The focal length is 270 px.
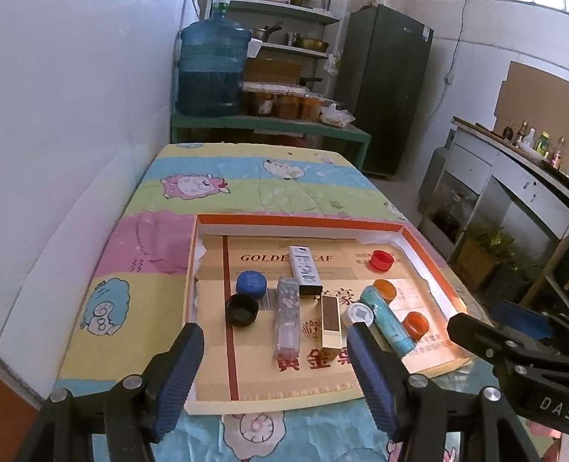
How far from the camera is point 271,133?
171.5 centimetres

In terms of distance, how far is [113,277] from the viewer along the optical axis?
9.84 inches

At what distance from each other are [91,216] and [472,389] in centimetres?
47.1

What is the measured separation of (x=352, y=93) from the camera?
1.865 m

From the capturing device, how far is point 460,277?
1226 mm

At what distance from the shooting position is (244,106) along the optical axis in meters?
1.002

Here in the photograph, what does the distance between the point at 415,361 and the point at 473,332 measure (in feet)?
0.423

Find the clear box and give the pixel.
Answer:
[288, 319]

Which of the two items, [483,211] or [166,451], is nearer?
[166,451]

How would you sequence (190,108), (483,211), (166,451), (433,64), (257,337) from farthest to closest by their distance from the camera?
1. (433,64)
2. (483,211)
3. (190,108)
4. (257,337)
5. (166,451)

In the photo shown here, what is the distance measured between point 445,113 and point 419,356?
224.4 centimetres

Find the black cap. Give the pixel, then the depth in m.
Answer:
(241,310), 0.238 m

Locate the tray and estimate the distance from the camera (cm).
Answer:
(210, 223), 32.5 cm

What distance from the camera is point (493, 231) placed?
1190 millimetres

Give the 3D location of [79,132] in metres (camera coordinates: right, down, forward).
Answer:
(-0.217, -0.113, 0.217)

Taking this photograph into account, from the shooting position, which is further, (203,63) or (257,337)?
(203,63)

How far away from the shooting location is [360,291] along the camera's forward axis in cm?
28.8

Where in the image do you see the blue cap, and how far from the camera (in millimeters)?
(252, 281), 255 millimeters

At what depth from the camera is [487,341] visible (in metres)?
0.106

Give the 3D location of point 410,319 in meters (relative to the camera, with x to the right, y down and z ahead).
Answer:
(0.134, 0.090, 0.254)

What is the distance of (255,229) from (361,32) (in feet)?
6.941
